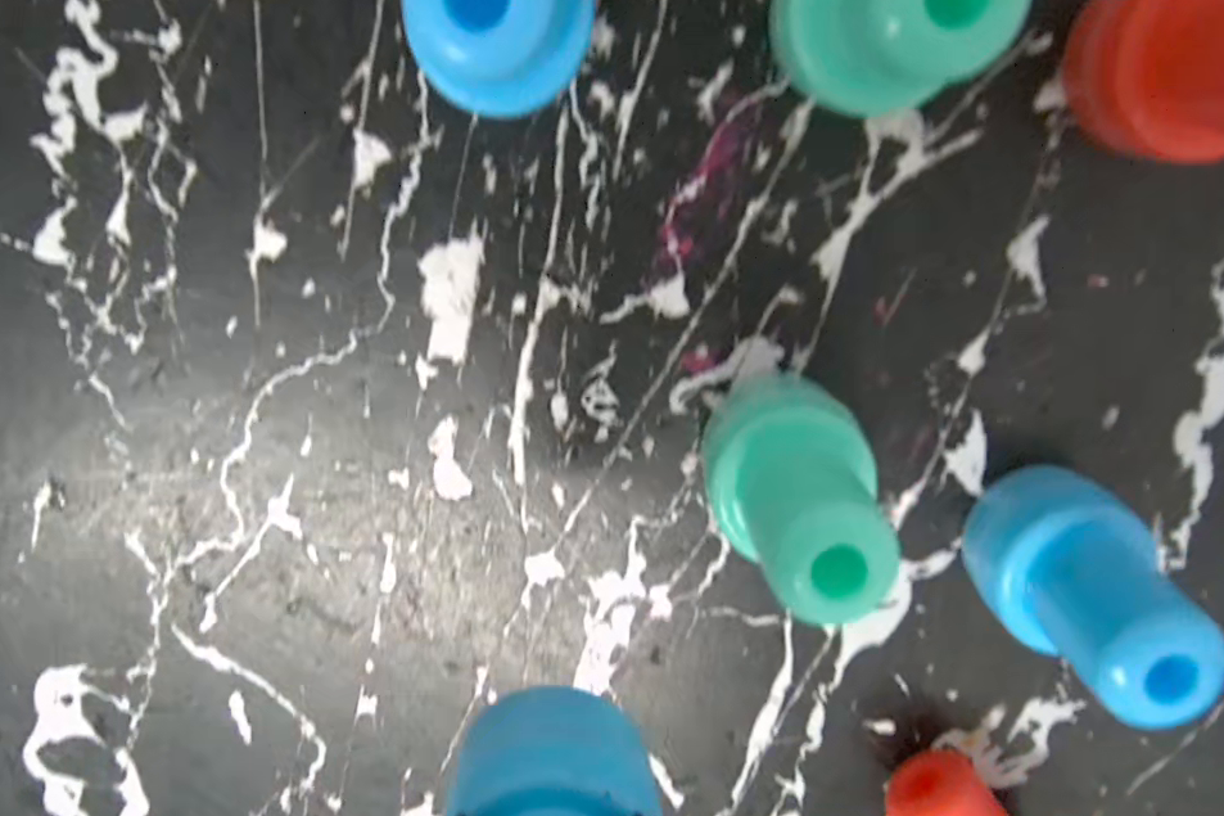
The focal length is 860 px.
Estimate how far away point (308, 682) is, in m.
0.17
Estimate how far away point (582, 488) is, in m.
0.15
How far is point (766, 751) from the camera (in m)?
0.17
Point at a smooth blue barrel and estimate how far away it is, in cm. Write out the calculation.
Pixel: (1058, 550)
Opposite edges: (1049, 654), (1154, 538)
Size in pixels = √((1154 - 1049)² + (654 - 538)²) = 156 px
Actual size ≈ 2.4 cm
Distance from the camera = focal length × actual size / size in pixels = 860 × 2.4 / 156 = 13.2 cm
